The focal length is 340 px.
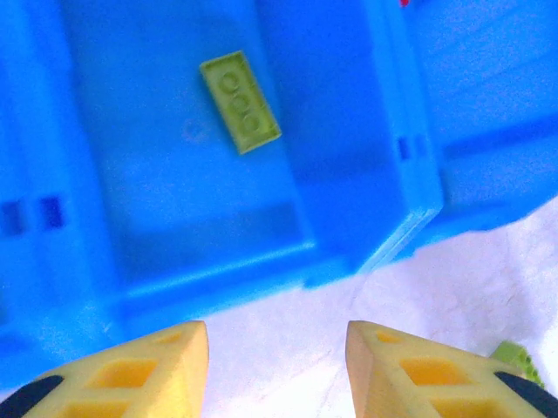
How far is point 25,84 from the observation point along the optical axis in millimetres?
106

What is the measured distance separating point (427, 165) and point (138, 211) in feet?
0.56

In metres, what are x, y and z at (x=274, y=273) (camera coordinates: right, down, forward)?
(0.000, 0.037, 0.197)

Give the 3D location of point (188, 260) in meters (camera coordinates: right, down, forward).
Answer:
(-0.056, 0.033, 0.225)

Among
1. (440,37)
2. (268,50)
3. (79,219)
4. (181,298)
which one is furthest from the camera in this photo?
(440,37)

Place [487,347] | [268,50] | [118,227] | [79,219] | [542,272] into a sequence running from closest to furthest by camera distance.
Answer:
[79,219] → [118,227] → [268,50] → [487,347] → [542,272]

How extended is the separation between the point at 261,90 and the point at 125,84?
0.09m

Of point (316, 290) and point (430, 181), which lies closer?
point (430, 181)

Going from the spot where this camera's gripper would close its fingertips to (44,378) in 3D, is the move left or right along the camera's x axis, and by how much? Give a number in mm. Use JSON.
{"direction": "left", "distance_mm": 43}

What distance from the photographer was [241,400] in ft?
0.77

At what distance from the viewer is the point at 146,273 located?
0.705ft

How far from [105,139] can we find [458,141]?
0.899 ft

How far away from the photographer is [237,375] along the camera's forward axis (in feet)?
0.78

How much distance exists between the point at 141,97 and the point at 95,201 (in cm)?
7.6

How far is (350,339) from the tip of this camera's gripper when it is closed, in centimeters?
2.0

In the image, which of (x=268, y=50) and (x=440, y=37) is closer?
(x=268, y=50)

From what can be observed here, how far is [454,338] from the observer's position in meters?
0.31

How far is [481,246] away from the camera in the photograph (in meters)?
0.33

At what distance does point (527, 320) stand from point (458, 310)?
9.6 cm

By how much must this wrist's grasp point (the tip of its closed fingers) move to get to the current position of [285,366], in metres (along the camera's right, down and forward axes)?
(0.008, 0.079, 0.156)

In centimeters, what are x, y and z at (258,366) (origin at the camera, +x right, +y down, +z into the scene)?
(-1.1, 11.1, 24.2)

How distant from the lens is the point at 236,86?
9.09 inches

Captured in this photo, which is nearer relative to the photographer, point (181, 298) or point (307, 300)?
point (181, 298)

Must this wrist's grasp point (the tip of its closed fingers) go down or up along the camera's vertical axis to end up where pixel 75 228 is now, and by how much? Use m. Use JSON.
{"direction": "up", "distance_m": 0.029}

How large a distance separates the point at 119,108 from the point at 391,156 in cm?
16.9

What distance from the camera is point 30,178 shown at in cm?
10.5

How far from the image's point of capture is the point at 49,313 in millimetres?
105
